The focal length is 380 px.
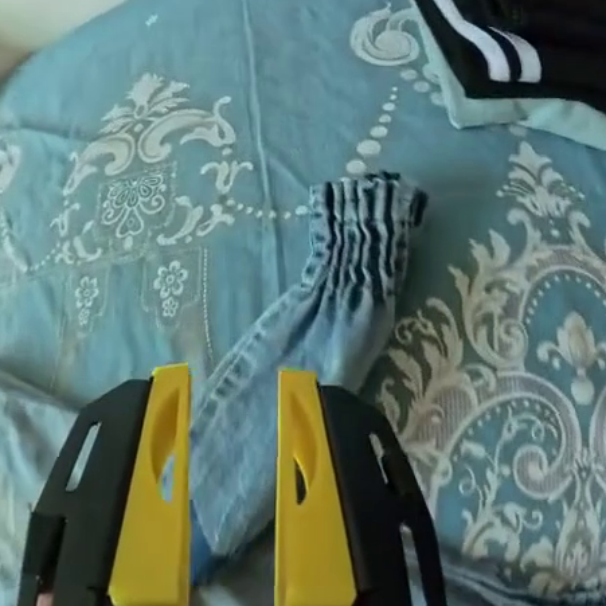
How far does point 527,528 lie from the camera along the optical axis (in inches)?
8.77

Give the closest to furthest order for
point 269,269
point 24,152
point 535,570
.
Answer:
point 535,570
point 269,269
point 24,152

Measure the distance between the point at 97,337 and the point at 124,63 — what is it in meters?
0.44

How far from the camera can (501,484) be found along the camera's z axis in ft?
0.78

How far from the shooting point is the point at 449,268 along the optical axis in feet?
0.97

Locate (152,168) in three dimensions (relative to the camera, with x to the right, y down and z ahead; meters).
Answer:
(-0.171, -0.166, 0.419)

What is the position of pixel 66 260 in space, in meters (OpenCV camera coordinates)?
(-0.296, -0.066, 0.422)

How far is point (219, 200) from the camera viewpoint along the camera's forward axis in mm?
377

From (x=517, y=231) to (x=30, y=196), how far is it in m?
0.63

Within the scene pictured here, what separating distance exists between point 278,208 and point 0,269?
1.482 ft

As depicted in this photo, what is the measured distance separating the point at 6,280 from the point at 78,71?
39.3cm

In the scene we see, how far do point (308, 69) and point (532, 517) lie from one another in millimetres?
475

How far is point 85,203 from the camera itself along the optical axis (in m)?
0.44

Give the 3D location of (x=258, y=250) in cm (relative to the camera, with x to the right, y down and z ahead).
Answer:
(-4.0, -4.9, 34.8)

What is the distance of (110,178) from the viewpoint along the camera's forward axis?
43.6 centimetres

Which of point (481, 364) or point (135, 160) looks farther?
point (135, 160)

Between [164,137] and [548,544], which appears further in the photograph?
[164,137]

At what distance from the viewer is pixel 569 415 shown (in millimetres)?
241

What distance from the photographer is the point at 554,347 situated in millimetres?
259

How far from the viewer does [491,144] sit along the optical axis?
318 mm

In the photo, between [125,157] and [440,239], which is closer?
[440,239]

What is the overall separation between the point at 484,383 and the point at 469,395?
0.048ft

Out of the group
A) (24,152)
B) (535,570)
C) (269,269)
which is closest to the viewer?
(535,570)
